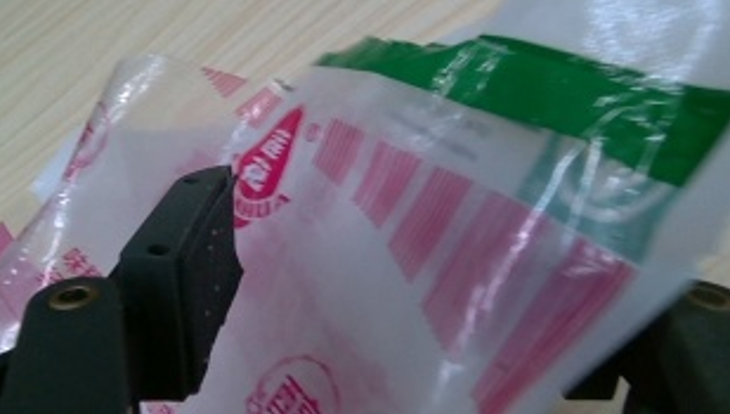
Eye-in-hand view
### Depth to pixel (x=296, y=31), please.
Approximately 18.6 centimeters.

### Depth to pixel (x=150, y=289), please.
Approximately 7.0 centimeters.

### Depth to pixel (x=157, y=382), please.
Approximately 7.4 centimeters.

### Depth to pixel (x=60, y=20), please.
Approximately 23.3 centimeters.

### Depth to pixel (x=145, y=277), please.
Approximately 7.0 centimeters.

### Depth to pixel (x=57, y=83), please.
Approximately 21.2 centimeters.

